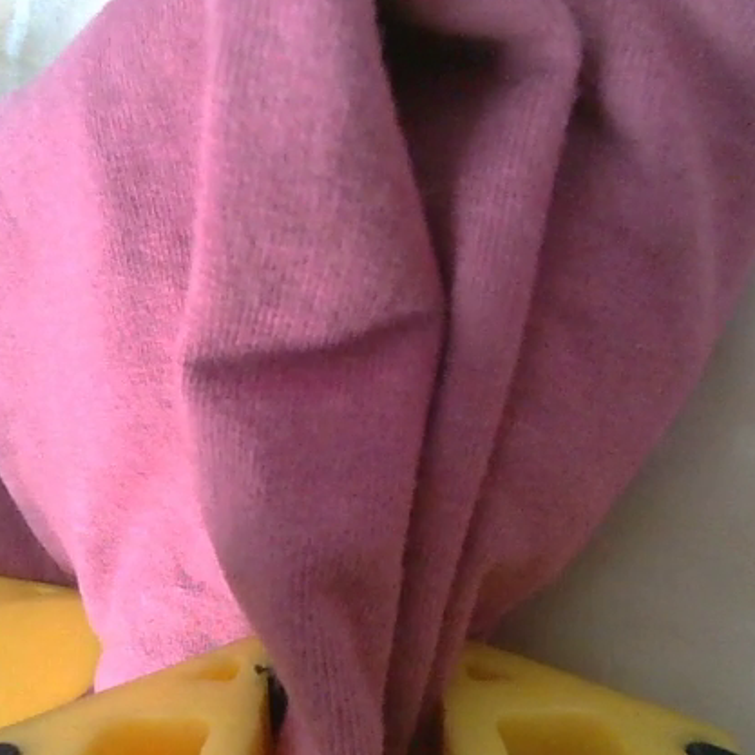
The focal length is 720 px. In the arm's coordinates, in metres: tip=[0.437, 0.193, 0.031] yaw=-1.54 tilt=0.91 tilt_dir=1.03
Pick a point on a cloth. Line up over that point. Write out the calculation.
Cloth: pixel (315, 321)
Going straight down, the gripper lands at: (442, 638)
Error right in the image ~ 0.024 m (measured parallel to the ground, though from here the point appears left of the landing spot)
Error up in the image ~ 0.042 m
Image right, in the arm's axes = (cos(yaw), sin(yaw)) = (cos(-1.54), sin(-1.54)) = (0.031, -1.000)
Image up, in the arm's axes = (-sin(yaw), cos(yaw)) = (1.000, 0.031)
Move = error right * image right + error up * image up = 0.024 * (0.031, -1.000) + 0.042 * (1.000, 0.031) = (0.043, -0.023) m
Target = tip + move = (0.437, 0.193) + (0.043, -0.023) = (0.480, 0.170) m
Length of the move = sqrt(0.043**2 + (-0.023)**2) = 0.049 m
Lined up before the move (within 0.02 m)? 0.049 >= 0.02, so no
